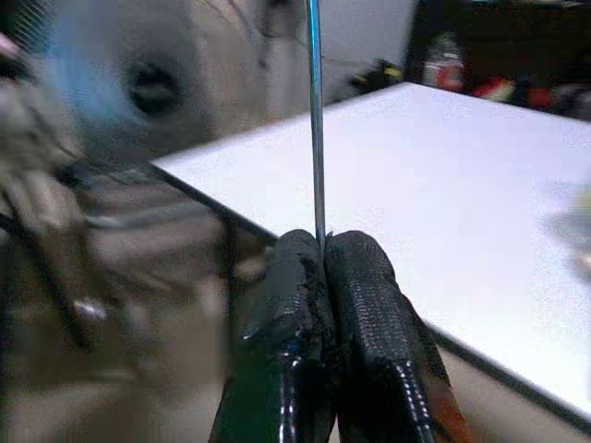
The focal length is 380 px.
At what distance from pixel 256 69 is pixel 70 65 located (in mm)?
355

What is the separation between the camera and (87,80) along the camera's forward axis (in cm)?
70.6

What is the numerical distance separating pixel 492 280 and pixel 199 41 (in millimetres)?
688

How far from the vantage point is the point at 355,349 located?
0.060m

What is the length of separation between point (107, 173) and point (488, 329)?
834mm

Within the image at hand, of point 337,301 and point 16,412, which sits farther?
point 16,412

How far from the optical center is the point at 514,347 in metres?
0.257

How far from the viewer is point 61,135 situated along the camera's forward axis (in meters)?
0.769

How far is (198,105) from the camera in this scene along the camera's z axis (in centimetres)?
79.6

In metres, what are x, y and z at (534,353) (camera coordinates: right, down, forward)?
(0.162, 0.090, 0.253)

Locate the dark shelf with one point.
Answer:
(480, 69)

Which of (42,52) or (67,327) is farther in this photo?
(67,327)

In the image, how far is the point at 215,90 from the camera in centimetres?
79.8

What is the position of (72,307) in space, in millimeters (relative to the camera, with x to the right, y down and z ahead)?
(-526, 206, 882)

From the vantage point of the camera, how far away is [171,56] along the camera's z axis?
73.0cm

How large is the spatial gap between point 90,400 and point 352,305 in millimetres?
1075

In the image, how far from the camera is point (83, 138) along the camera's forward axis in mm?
787

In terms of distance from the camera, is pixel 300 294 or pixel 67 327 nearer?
pixel 300 294
